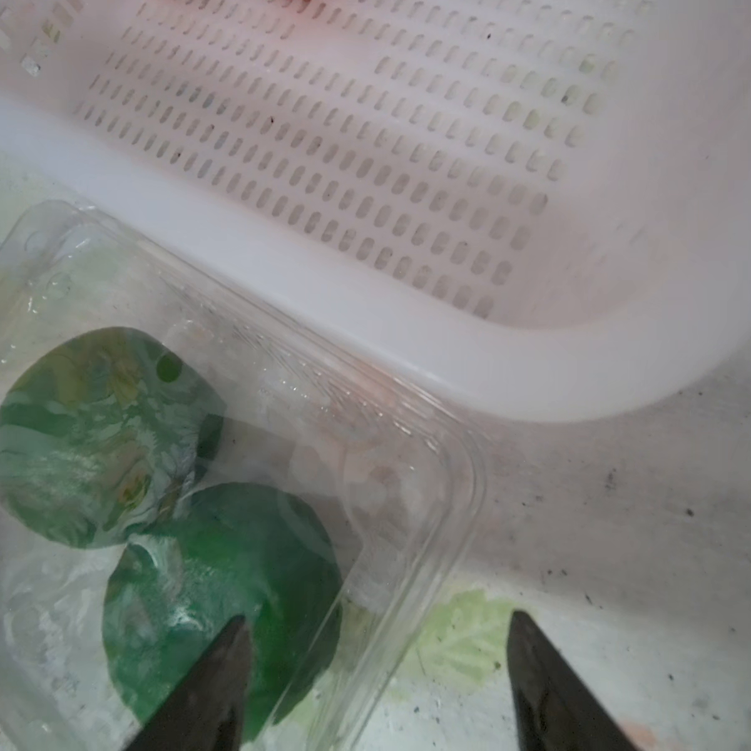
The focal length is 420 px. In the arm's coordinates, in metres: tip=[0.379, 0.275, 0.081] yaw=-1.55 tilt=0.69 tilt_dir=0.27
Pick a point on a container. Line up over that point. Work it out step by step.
Container: at (331, 431)
Spot straight below the gripper: (415, 569)
Gap right in the picture ~ -0.035 m
Gap up in the picture ~ 0.051 m
Picture right, in the arm's axes = (cos(yaw), sin(yaw)) = (cos(-1.55), sin(-1.55)) = (0.021, -1.000)
Picture up, in the arm's axes = (-sin(yaw), cos(yaw)) = (1.000, 0.021)
Move = gap right * picture right + gap up * picture up = -0.035 * (0.021, -1.000) + 0.051 * (1.000, 0.021) = (0.050, 0.036) m
Goal = tip + move = (0.379, 0.275) + (0.050, 0.036) = (0.429, 0.311) m
Distance to move = sqrt(0.050**2 + 0.036**2) = 0.062 m
Lined up to begin with (within 0.02 m)? 0.062 >= 0.02, so no
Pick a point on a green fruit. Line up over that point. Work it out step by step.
Green fruit: at (106, 436)
Spot straight below the gripper: (415, 569)
Gap right in the picture ~ -0.100 m
Gap up in the picture ~ 0.044 m
Picture right, in the arm's axes = (cos(yaw), sin(yaw)) = (cos(-1.55), sin(-1.55)) = (0.021, -1.000)
Picture up, in the arm's axes = (-sin(yaw), cos(yaw)) = (1.000, 0.021)
Move = gap right * picture right + gap up * picture up = -0.100 * (0.021, -1.000) + 0.044 * (1.000, 0.021) = (0.042, 0.101) m
Goal = tip + move = (0.379, 0.275) + (0.042, 0.101) = (0.421, 0.376) m
Distance to move = sqrt(0.042**2 + 0.101**2) = 0.109 m
Lined up to begin with (within 0.02 m)? 0.109 >= 0.02, so no
